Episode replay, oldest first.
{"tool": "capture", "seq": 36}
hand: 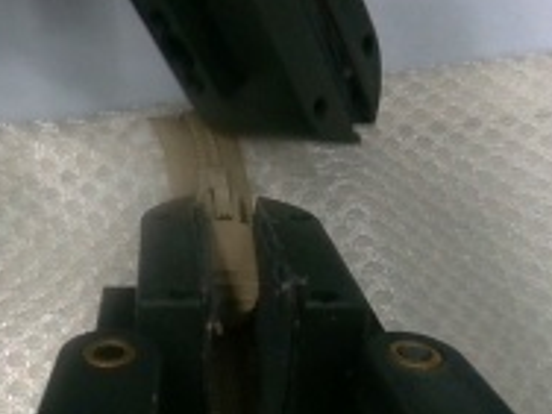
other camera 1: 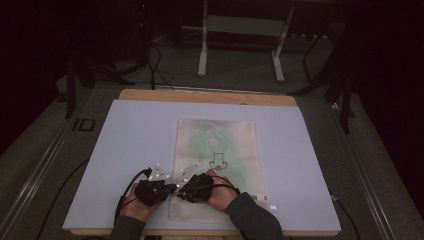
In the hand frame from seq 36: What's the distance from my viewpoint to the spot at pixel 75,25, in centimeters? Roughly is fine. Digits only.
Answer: 13
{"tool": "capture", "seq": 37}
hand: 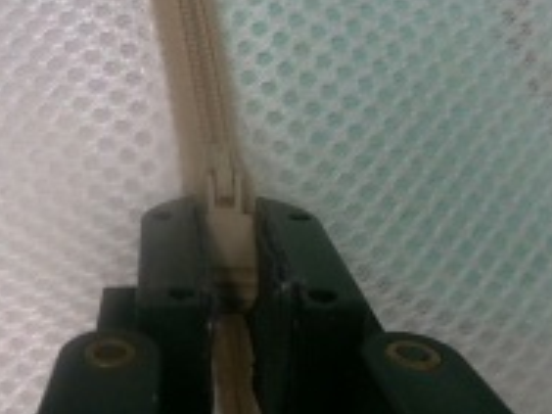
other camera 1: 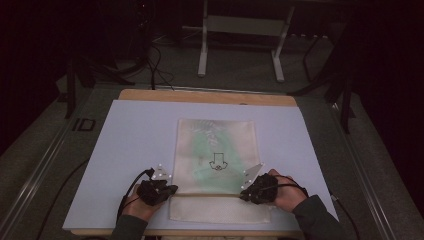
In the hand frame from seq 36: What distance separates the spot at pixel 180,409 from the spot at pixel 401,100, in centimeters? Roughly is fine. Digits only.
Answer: 8
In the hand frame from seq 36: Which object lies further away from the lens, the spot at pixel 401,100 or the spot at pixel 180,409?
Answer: spot at pixel 401,100
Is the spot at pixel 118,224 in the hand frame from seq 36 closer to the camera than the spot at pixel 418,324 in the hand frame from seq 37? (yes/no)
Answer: yes
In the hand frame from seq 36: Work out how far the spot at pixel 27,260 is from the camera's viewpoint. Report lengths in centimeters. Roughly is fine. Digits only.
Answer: 11
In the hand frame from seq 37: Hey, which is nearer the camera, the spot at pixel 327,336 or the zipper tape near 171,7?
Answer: spot at pixel 327,336
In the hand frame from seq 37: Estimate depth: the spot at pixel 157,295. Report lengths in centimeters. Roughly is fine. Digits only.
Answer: 8
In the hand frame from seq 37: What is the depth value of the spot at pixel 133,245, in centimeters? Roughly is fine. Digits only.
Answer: 12
